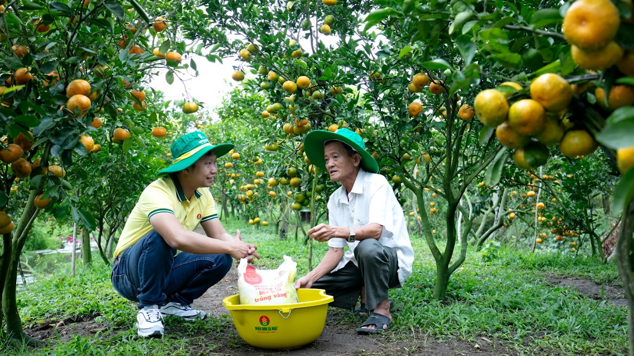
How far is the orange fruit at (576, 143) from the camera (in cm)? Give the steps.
Edges: (559, 145), (598, 145)
Physical size ~ 8.5 cm
Size in the image = 598 - 559 = 39 px
Focal length ~ 470 px
Distance from the camera = focal length * physical size / size in the image = 470 * 8.5 / 39 = 102.4 cm
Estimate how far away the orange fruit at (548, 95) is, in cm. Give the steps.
Edges: (534, 79), (568, 105)
Physical size ~ 8.9 cm
Size in the image = sqrt((568 - 534)**2 + (105 - 79)**2) = 43 px
Distance from the camera = focal length * physical size / size in the image = 470 * 8.9 / 43 = 97.3 cm
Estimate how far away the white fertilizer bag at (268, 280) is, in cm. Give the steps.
Edges: (237, 273), (296, 273)
Physical size ~ 29.4 cm
Size in the image = 296 - 237 = 59 px
Distance from the camera = focal length * physical size / size in the image = 470 * 29.4 / 59 = 234.2 cm
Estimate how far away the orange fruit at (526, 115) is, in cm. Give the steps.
Edges: (507, 117), (546, 117)
Physical size ~ 8.2 cm
Size in the image = 546 - 507 = 39 px
Distance from the camera = focal length * physical size / size in the image = 470 * 8.2 / 39 = 98.8 cm
